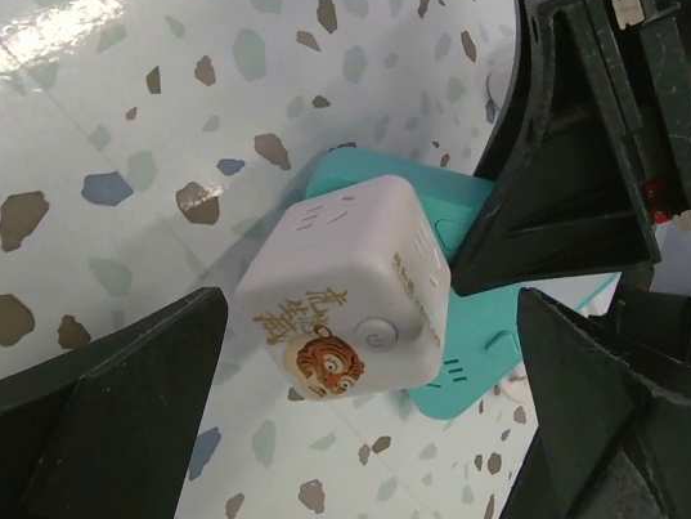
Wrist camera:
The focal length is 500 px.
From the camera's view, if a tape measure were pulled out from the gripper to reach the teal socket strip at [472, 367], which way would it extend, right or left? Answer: right
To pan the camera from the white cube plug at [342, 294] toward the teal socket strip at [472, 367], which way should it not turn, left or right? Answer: left
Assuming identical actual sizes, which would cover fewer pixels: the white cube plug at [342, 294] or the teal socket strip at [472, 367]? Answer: the teal socket strip
